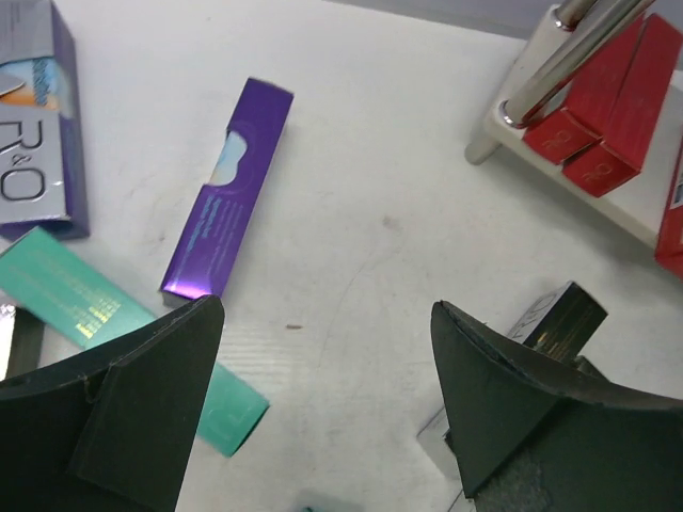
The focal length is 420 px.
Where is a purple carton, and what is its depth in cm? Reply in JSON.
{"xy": [200, 267], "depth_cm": 27.8}
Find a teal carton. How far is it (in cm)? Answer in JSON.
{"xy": [53, 283], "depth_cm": 25.3}
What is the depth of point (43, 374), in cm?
7.9
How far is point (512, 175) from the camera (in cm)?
43.6
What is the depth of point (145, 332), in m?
0.107
